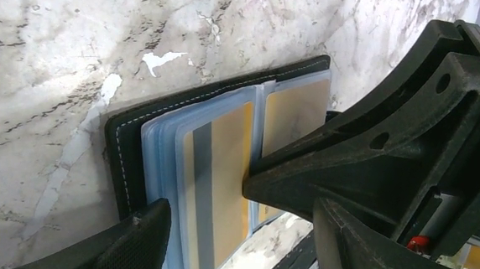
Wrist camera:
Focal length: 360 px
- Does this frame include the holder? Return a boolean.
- True
